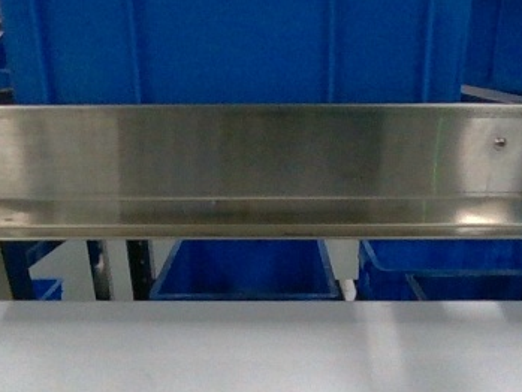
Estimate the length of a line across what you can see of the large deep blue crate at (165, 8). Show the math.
Real span: about 32.3 cm
Opposite edges: (0, 8), (470, 8)
Apparent span = 470 - 0 = 470 px
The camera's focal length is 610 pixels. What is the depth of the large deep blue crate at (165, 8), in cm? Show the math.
Depth = focal length * real span / apparent span = 610 * 32.3 / 470 = 41.9 cm
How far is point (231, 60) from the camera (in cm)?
42.3
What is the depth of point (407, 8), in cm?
41.6
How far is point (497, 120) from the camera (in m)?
0.405
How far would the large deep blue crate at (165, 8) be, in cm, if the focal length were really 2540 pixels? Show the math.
Depth = focal length * real span / apparent span = 2540 * 32.3 / 470 = 174.6 cm
